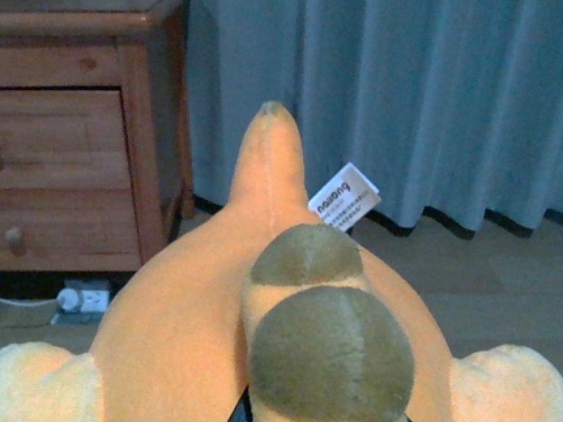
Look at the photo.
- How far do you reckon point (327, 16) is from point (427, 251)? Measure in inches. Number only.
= 19.2
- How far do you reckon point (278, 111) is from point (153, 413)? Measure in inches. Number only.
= 6.1
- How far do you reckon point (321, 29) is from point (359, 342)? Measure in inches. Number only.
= 39.8
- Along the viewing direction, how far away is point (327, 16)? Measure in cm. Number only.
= 101.5
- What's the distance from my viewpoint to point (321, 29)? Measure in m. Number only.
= 1.007
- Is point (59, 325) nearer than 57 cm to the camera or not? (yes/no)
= no
